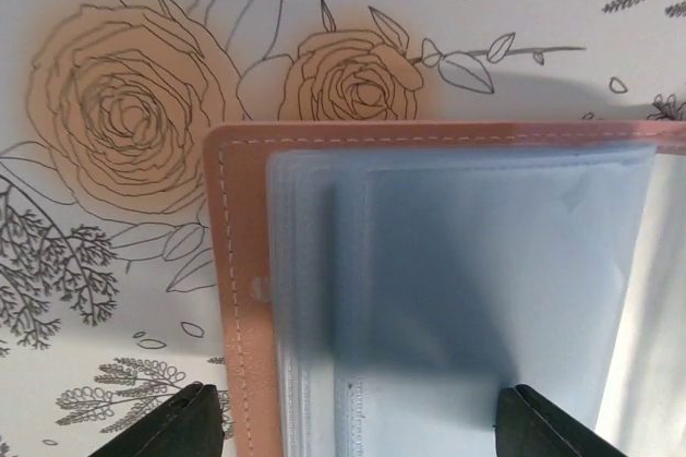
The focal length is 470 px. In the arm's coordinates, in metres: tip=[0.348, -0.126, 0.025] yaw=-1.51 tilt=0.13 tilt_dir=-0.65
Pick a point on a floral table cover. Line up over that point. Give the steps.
Floral table cover: at (65, 80)
Going straight down, the gripper lands at: (360, 404)
Gap right in the picture ≈ -0.052 m
Gap up in the picture ≈ 0.064 m
Picture right, in the arm's axes = (cos(yaw), sin(yaw)) = (cos(-1.51), sin(-1.51)) = (0.061, -0.998)
Picture up, in the arm's axes = (-sin(yaw), cos(yaw)) = (0.998, 0.061)
Move = gap right × picture right + gap up × picture up = -0.052 × (0.061, -0.998) + 0.064 × (0.998, 0.061) = (0.061, 0.056) m
Target = tip + move = (0.348, -0.126) + (0.061, 0.056) = (0.409, -0.070) m
Distance to move = √(0.061² + 0.056²) = 0.083 m
Lined up to begin with (within 0.02 m)? 0.083 ≥ 0.02, so no
